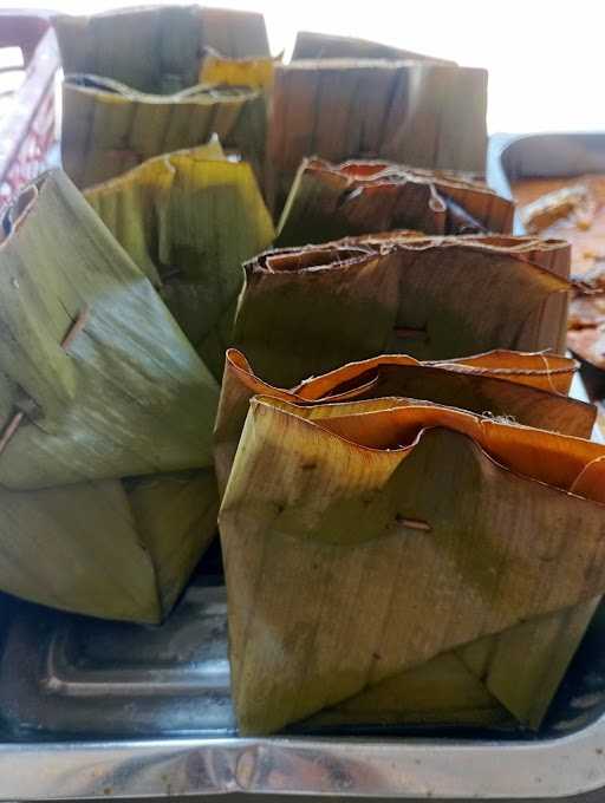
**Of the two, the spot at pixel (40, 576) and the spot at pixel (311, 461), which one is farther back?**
the spot at pixel (40, 576)

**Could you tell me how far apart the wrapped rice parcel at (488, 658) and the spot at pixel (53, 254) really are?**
roughly 7.9 inches

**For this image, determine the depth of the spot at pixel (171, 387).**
Somewhere near 17.0 inches.

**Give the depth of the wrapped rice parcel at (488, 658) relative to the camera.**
It's roughly 15.0 inches from the lens.

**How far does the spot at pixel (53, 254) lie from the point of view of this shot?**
I'd say 16.4 inches.

